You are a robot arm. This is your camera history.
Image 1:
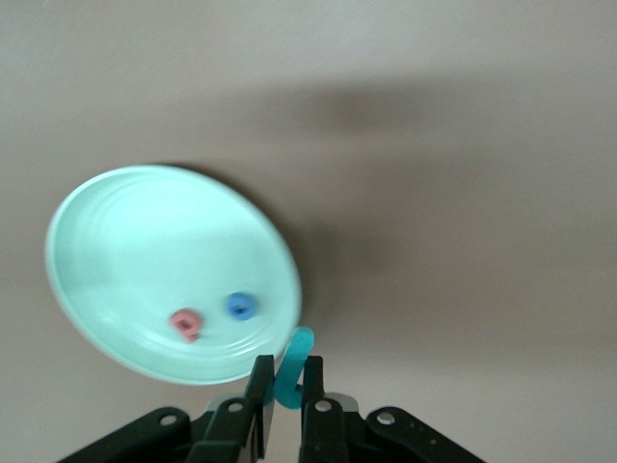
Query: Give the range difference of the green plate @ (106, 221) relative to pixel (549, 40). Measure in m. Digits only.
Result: 0.074
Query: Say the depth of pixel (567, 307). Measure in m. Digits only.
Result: 0.293
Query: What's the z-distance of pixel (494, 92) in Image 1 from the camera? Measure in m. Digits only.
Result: 0.232
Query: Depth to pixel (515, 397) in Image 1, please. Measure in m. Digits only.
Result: 0.338
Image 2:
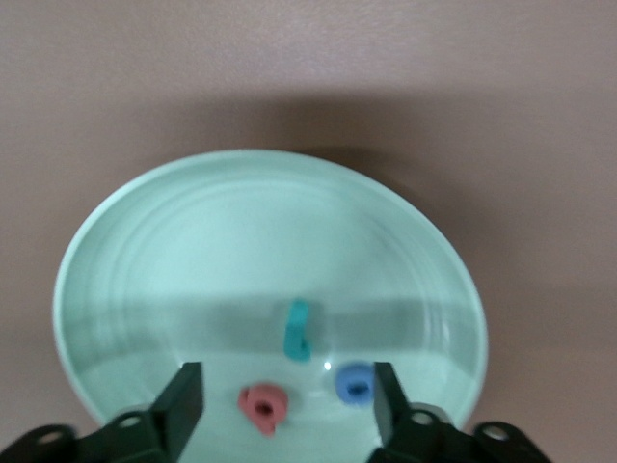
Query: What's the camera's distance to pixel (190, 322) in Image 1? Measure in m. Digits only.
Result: 0.325
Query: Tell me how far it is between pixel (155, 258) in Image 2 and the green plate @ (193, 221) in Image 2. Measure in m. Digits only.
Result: 0.029
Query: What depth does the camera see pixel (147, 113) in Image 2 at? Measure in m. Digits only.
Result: 0.158
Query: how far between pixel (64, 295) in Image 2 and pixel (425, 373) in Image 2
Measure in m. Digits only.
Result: 0.175
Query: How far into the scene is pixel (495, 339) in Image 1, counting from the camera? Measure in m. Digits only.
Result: 0.312
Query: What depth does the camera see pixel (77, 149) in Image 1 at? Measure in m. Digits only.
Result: 0.274
